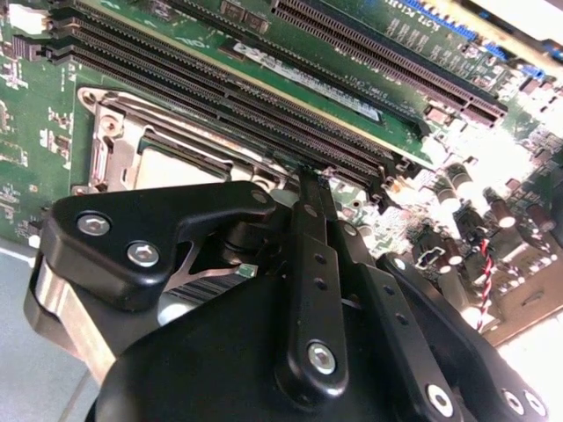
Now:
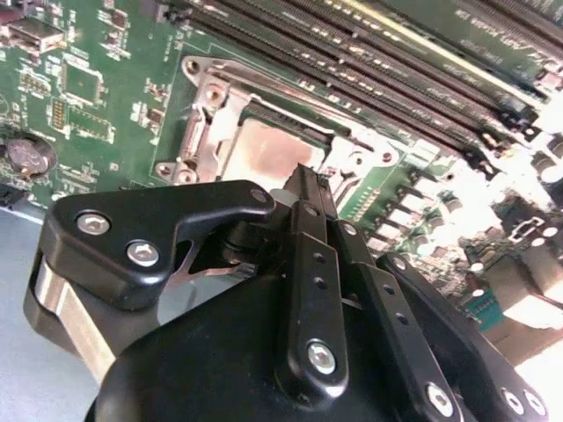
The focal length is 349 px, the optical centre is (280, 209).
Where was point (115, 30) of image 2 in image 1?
[9, 61]
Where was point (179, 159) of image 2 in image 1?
[89, 184]
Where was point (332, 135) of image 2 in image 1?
[230, 165]
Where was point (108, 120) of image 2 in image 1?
[19, 145]
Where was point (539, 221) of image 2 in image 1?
[441, 251]
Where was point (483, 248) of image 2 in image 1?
hidden
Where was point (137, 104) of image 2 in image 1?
[44, 130]
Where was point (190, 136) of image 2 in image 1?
[96, 163]
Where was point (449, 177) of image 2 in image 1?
[356, 204]
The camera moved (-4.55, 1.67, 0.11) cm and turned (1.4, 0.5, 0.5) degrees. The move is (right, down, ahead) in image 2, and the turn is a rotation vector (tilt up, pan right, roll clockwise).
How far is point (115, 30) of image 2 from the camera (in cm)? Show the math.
Match in image 1: (9, 61)
Lens distortion: small
Corrected for the turn = (9, 61) rotated by (-1.4, -0.5, -0.5) degrees = (6, 72)
Disparity in x = 6 - 115 = -109 px
Pixels from centre = 6 - 280 = -274 px
Depth = (focal length * move right - pixels from centre * move ahead) / disparity = (349 * (-4.55) - (-274) * 0.11) / (-109) = (-1587.95 - (-30.14)) / (-109) = -1557.81 / (-109) = 14.3 cm
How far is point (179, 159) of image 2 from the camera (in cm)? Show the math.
Match in image 1: (89, 184)
Lens distortion: small
Corrected for the turn = (89, 184) rotated by (-1.4, -0.5, -0.5) degrees = (85, 194)
Disparity in x = 85 - 179 = -94 px
Pixels from centre = 85 - 280 = -195 px
Depth = (focal length * move right - pixels from centre * move ahead) / disparity = (349 * (-4.55) - (-195) * 0.11) / (-94) = (-1587.95 - (-21.45)) / (-94) = -1566.5 / (-94) = 16.7 cm
